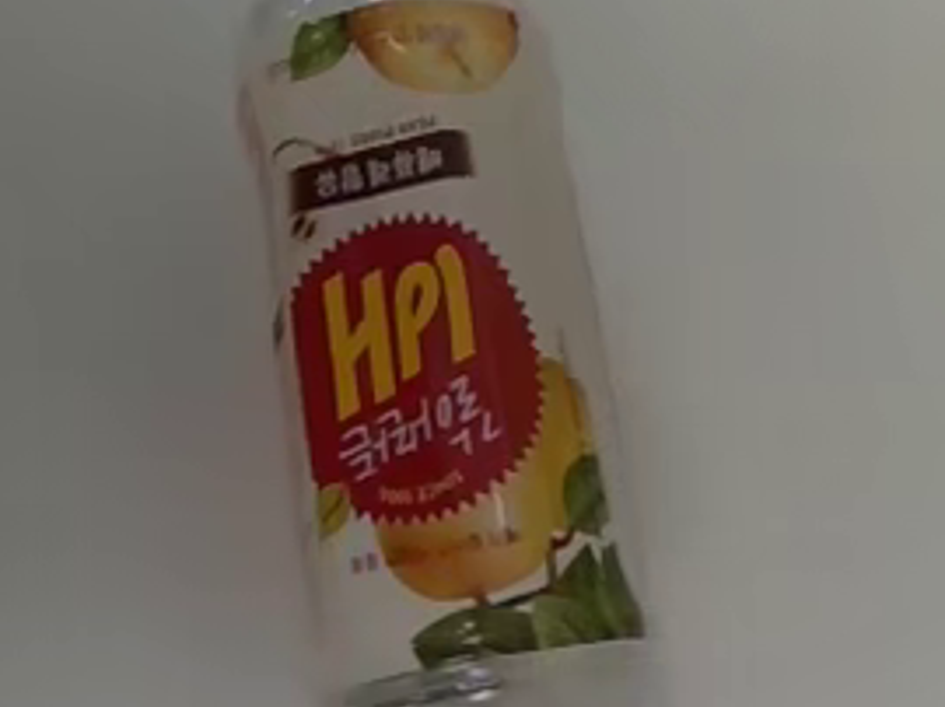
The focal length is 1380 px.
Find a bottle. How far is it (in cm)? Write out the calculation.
Position in the image: (470, 561)
Edges: (306, 529), (618, 486)
Apparent size = √((618 − 306)² + (529 − 486)²) = 315 px
True size ≈ 5.9 cm
Depth = focal length × true size ÷ apparent size = 1380 × 5.9 ÷ 315 = 25.8 cm
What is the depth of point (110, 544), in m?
0.287
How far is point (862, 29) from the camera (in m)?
0.384
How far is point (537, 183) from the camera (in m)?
0.276
